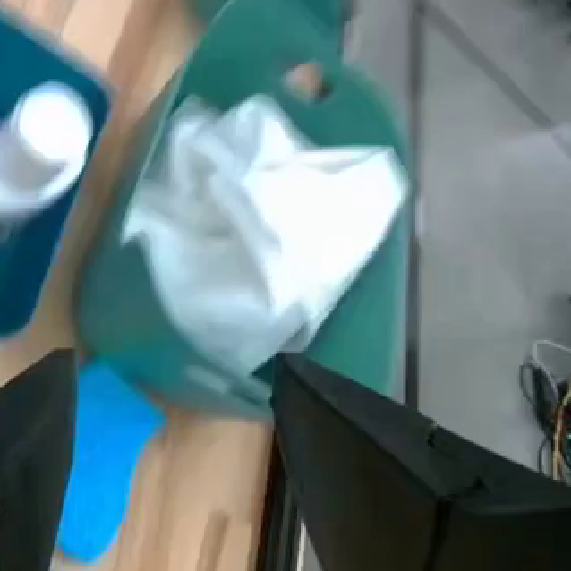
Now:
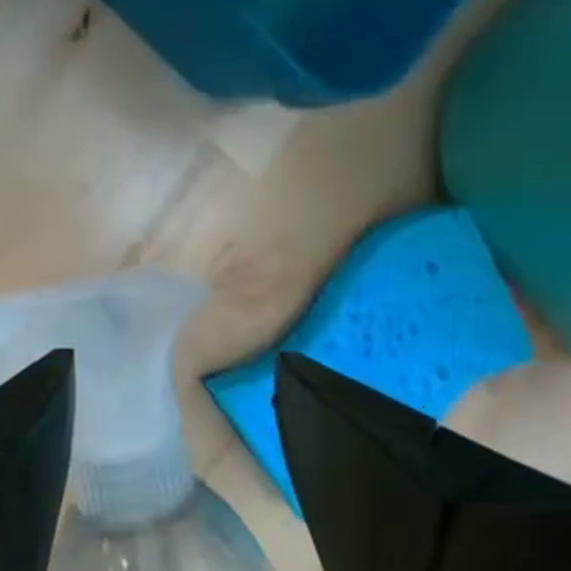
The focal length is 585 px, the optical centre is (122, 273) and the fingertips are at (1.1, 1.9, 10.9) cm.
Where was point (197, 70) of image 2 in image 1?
out of view
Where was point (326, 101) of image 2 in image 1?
[4, 335]
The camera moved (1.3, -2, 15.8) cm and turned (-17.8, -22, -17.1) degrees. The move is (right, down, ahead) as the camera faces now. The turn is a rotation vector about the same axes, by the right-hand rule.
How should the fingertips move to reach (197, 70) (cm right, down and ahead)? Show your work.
In image 1: out of view, so can't triangulate
Depth ≈ 16.5 cm
Right of the camera = (x − centre x) × depth ÷ focal length = (197 − 122) × 16.5 ÷ 585 = 2.1 cm
Down from the camera = (y − centre y) × depth ÷ focal length = (70 − 273) × 16.5 ÷ 585 = -5.7 cm
Offset = (right, down, depth) − fingertips = (2.1, -5.7, 16.5) − (1.1, 1.9, 10.9) = (1.0, -7.6, 5.6) cm
Would the fingertips close on that exact spot? no
